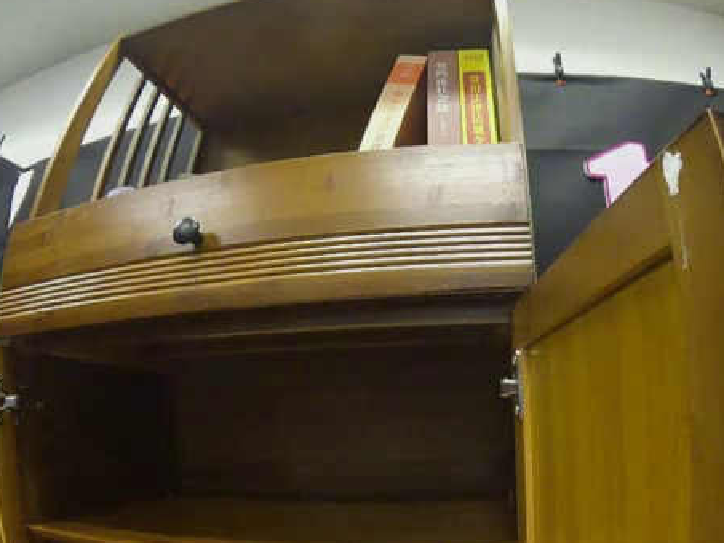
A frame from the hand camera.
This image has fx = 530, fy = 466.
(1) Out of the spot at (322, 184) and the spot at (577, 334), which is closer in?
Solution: The spot at (577, 334).
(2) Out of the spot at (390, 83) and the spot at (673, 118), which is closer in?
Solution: The spot at (390, 83).
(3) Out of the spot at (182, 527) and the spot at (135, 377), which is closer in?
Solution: The spot at (182, 527).
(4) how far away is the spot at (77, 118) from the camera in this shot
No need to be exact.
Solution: ~66 centimetres.
